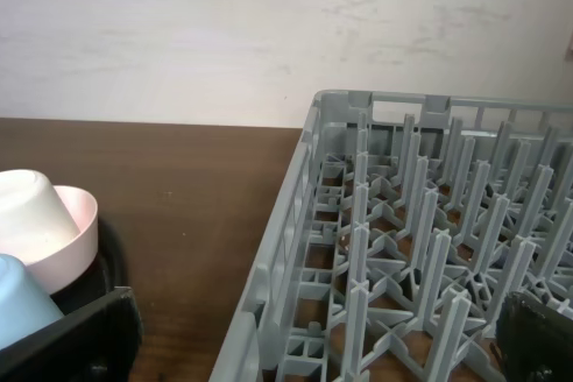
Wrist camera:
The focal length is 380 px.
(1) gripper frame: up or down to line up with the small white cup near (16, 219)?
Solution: You'd move down.
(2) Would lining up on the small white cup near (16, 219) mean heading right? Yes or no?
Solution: No
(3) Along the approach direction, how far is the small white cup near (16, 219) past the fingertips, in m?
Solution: 0.164 m more.
